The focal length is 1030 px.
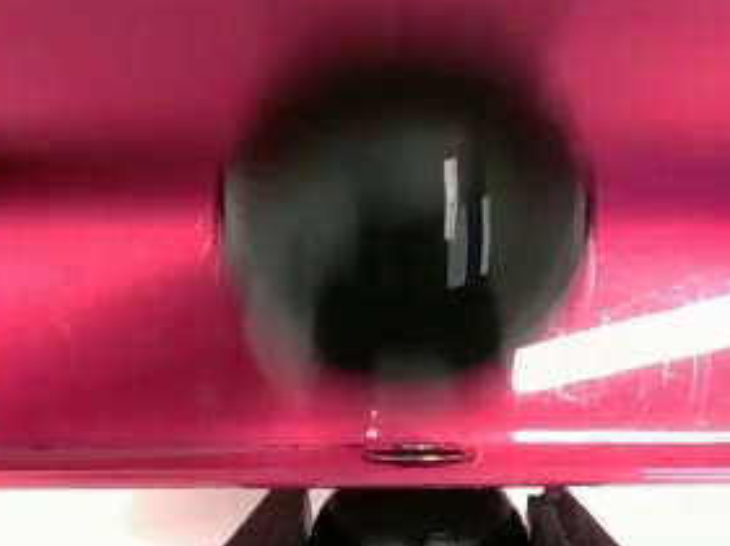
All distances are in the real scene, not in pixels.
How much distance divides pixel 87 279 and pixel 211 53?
0.073m

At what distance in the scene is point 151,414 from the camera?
14.6 centimetres

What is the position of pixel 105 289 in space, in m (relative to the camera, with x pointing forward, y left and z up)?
(0.149, 0.037, -0.003)

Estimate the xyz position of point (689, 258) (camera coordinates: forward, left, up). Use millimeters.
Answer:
(155, -50, 2)

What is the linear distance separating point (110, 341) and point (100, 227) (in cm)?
1.6

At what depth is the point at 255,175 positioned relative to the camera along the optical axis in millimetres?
92

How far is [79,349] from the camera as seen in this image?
148 mm

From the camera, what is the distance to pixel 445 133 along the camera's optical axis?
84 mm

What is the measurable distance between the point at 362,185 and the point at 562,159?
0.061 feet

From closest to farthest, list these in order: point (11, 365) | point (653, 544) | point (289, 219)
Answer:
point (289, 219) < point (11, 365) < point (653, 544)

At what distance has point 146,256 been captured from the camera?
149 mm

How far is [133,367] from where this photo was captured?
147 mm

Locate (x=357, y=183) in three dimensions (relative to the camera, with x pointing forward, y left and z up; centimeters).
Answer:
(8.5, 0.1, 0.7)

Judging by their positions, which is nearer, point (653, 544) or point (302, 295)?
point (302, 295)

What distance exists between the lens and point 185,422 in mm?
145

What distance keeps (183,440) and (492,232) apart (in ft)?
0.244

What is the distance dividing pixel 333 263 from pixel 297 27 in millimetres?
20

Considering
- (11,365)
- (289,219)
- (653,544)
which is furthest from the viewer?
(653,544)

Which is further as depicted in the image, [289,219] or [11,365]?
[11,365]

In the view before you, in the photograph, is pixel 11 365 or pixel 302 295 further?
pixel 11 365

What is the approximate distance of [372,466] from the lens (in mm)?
121

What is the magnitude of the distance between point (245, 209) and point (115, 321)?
0.062 meters

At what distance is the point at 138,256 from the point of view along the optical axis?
0.489 ft
